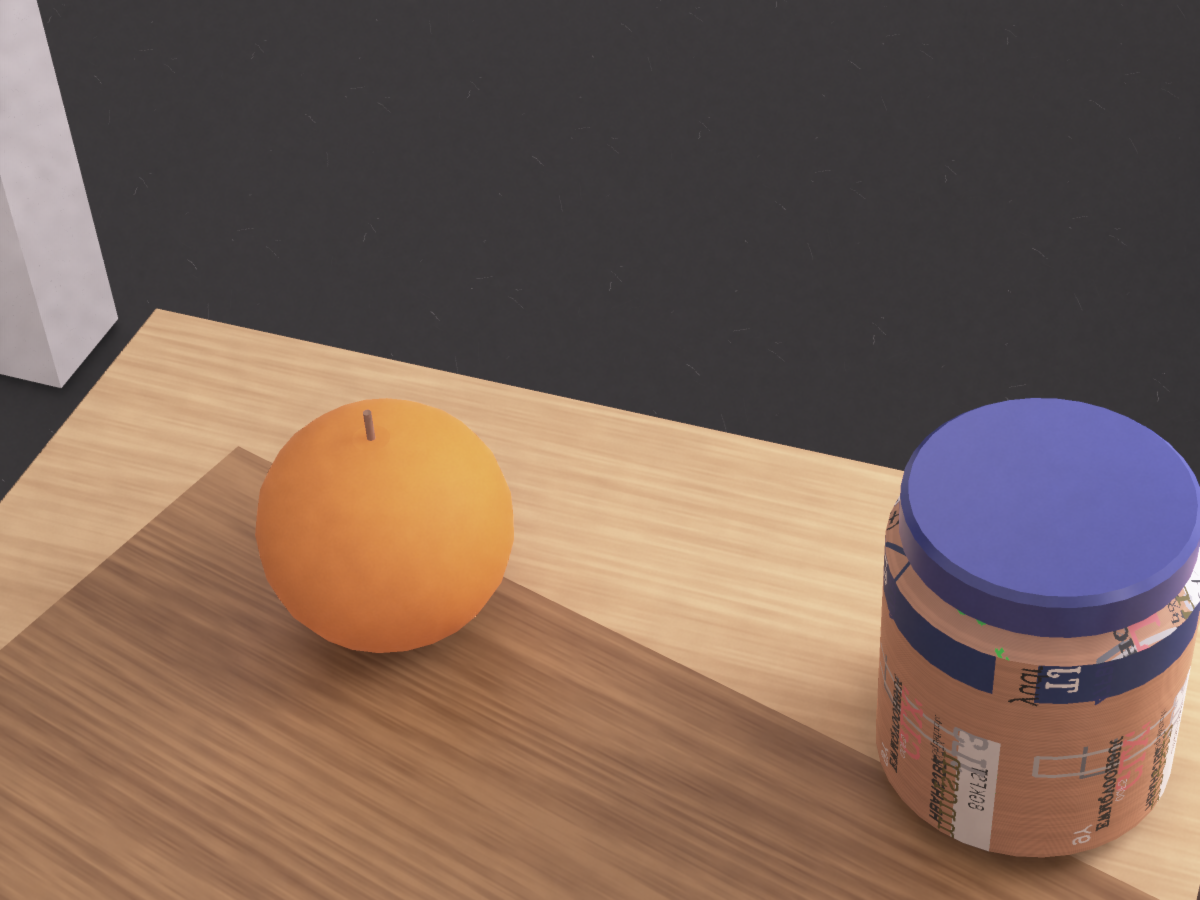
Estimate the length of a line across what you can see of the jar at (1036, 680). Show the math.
Physical size ≈ 12.7 cm
Endpoints: (1028, 856), (1051, 398)
Apparent size = sqrt((1051 - 1028)^2 + (856 - 398)^2) = 459 px
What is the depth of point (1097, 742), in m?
0.59
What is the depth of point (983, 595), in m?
0.57
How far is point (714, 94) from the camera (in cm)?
248.3
